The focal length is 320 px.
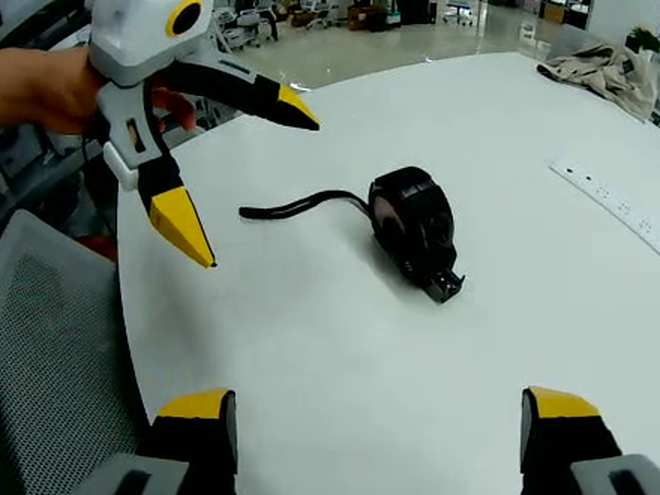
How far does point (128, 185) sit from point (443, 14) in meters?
5.842

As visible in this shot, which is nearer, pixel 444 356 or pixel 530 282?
pixel 444 356

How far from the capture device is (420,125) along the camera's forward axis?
0.465 metres

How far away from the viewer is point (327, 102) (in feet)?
1.800

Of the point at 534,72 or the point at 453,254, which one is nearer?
the point at 453,254

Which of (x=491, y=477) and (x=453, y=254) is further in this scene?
(x=453, y=254)

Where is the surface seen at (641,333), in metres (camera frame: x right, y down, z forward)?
(0.311, 0.092, 0.197)

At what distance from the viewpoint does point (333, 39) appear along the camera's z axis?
141.67 inches

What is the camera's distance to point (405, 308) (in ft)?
0.877

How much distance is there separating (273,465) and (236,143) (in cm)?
45.7

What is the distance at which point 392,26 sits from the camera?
12.637ft

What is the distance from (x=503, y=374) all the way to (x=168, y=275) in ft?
1.140

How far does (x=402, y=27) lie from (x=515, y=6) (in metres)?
2.665

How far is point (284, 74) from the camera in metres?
2.821

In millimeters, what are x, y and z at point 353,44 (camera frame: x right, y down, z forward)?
(196, -2524, 3369)

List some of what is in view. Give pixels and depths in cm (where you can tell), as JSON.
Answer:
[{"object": "tape measure", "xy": [414, 225], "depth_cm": 24.1}, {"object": "mesh chair", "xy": [45, 368]}]

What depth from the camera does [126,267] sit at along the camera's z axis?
0.345 meters

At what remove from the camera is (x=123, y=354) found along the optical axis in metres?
0.283
